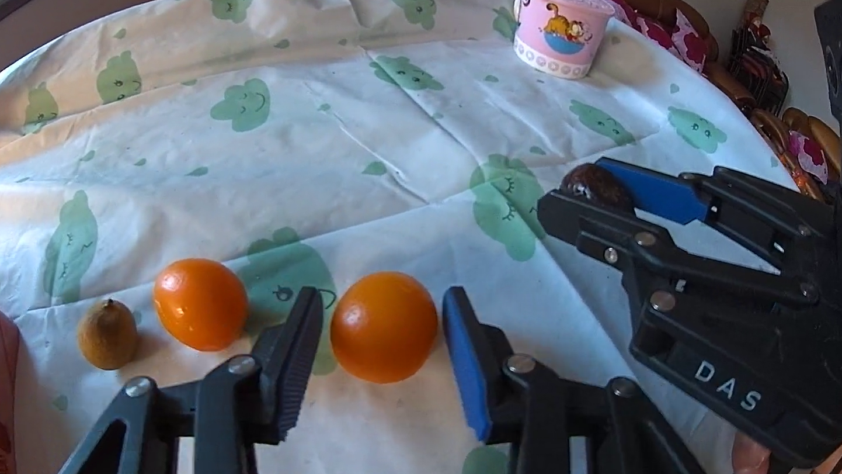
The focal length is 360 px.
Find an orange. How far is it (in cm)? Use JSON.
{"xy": [384, 322], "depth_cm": 10.5}
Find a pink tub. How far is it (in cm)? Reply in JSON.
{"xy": [562, 21], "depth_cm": 26.1}
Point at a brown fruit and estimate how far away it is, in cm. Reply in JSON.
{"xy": [108, 338], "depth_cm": 9.8}
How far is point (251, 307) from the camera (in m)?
0.134
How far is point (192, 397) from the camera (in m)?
0.067
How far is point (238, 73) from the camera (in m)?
0.258
